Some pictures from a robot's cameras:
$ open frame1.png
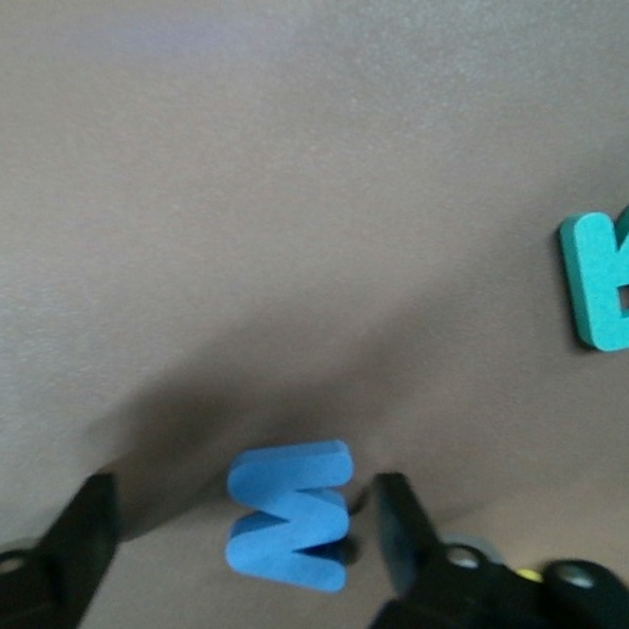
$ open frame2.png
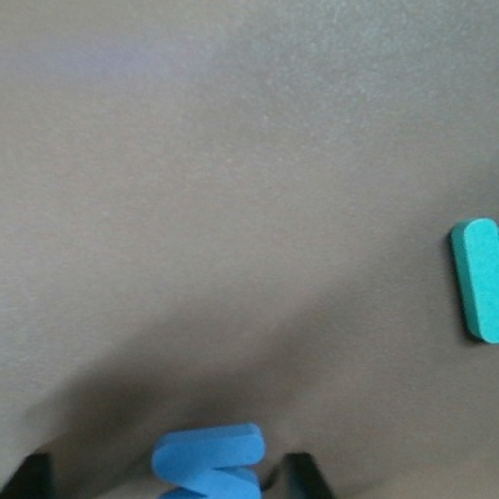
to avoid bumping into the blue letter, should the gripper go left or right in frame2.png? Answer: Left.
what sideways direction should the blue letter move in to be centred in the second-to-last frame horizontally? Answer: Left.
